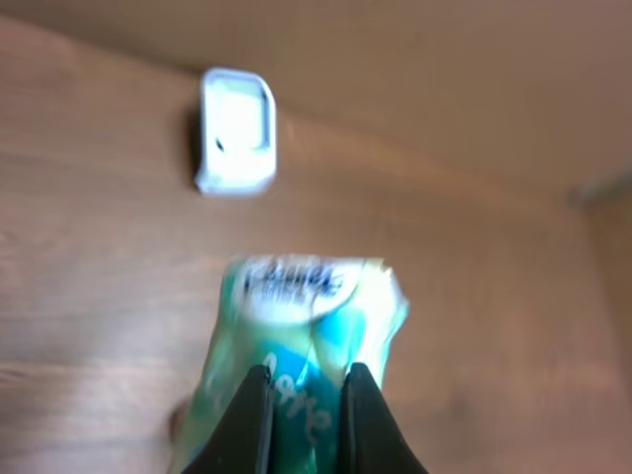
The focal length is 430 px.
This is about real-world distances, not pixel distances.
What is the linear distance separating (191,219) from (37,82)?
0.229 metres

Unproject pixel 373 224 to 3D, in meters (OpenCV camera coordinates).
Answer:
(0.088, -0.019, 0.674)

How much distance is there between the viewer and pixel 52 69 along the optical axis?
18.56 inches

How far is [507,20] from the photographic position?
0.525 meters

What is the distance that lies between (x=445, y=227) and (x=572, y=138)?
27.5 cm

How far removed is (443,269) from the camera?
2.395 ft

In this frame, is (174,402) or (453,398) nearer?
(174,402)

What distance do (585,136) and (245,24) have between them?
2.058 feet

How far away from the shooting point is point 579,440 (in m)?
0.794

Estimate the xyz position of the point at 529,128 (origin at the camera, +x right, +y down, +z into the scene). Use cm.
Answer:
(36.3, -18.5, 74.9)

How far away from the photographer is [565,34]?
0.552m

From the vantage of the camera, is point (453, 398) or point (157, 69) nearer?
point (157, 69)

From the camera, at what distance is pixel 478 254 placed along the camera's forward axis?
0.796 metres

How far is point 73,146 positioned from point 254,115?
8.22 inches

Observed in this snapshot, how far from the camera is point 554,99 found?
675mm

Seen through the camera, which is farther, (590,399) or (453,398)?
(590,399)

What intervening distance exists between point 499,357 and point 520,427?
0.113 metres

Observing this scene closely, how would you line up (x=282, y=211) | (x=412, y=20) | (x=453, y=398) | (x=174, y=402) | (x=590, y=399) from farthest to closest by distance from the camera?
(x=590, y=399), (x=453, y=398), (x=282, y=211), (x=412, y=20), (x=174, y=402)

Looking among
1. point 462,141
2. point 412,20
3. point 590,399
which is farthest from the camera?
point 590,399

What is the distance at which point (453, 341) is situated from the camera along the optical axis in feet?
2.272

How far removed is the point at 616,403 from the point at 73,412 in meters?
0.991

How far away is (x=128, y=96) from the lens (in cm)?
51.3

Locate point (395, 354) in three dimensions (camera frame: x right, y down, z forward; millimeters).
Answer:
(113, 169, 620)
